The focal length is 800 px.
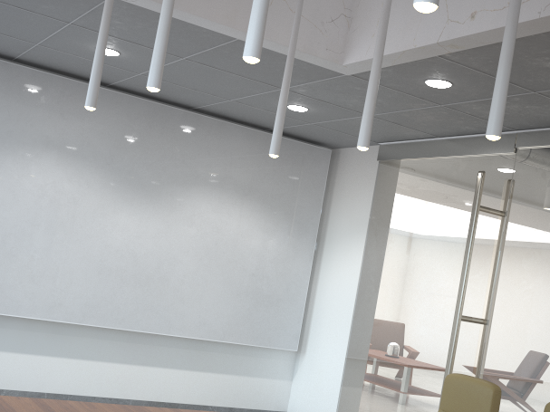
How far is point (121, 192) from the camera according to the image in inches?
333

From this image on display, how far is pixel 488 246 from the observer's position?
7.53 meters

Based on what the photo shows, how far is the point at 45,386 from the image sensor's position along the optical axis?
8.25 m

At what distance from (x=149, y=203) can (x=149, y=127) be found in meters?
0.81

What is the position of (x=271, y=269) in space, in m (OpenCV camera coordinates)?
(-0.04, 0.74, 9.41)

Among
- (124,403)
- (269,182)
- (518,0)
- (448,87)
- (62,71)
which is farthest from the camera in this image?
(269,182)

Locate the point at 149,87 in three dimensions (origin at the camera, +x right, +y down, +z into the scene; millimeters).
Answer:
(-623, -589, 4007)

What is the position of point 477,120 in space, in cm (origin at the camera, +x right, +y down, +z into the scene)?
(181, -76, 736)

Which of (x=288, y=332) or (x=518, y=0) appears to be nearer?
(x=518, y=0)

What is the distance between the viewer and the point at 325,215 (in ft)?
32.5

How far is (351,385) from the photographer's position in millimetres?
8812

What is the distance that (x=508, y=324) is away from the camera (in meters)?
7.15

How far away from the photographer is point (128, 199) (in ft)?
27.8

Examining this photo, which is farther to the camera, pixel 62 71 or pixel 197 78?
pixel 62 71

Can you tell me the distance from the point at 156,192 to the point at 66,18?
2.78 m

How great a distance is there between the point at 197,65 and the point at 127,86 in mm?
1606

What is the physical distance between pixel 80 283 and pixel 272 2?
12.5 feet

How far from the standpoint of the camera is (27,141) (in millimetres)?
7930

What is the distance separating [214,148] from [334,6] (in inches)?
125

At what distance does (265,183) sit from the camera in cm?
935

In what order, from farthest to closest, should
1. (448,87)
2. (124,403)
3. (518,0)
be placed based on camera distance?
(124,403), (448,87), (518,0)

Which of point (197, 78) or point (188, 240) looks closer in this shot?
point (197, 78)

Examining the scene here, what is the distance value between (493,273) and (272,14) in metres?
3.22
